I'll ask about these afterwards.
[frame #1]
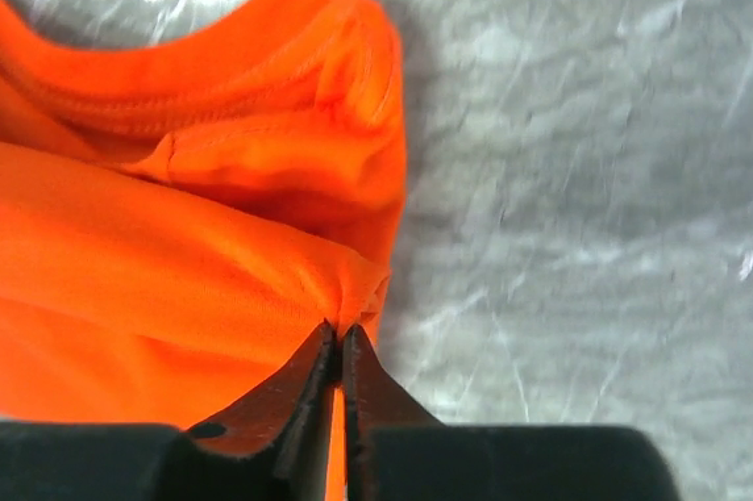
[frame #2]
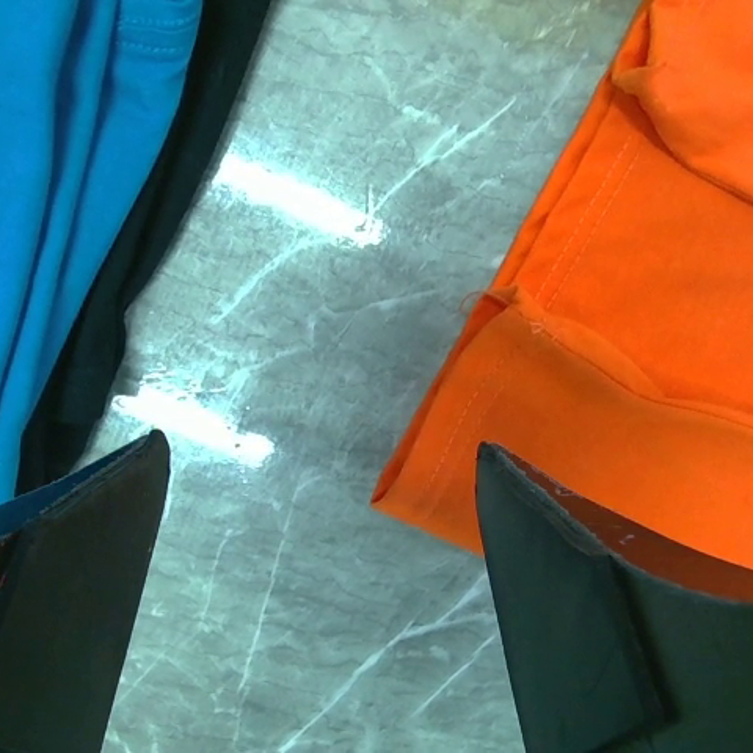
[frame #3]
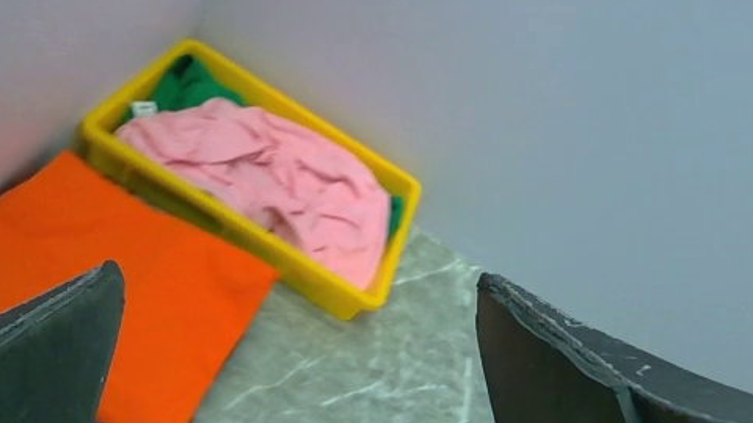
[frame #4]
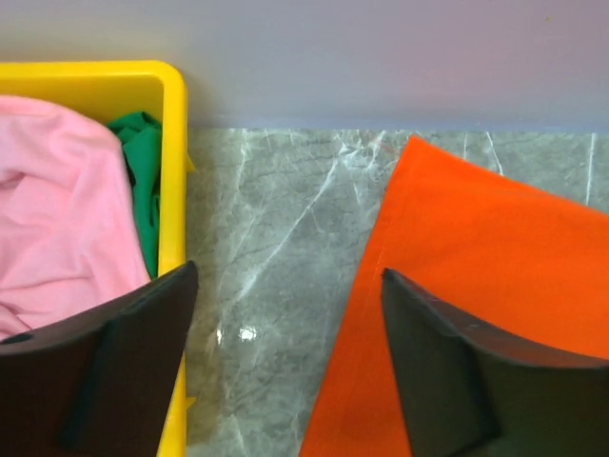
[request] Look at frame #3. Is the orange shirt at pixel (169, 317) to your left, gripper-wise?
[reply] Yes.
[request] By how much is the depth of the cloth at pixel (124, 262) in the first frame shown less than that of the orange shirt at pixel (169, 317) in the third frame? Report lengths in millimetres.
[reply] 374 millimeters.
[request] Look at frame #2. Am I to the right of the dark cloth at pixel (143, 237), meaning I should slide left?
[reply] Yes.
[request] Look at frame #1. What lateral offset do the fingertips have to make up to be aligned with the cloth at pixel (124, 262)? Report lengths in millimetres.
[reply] Left 64 millimeters.
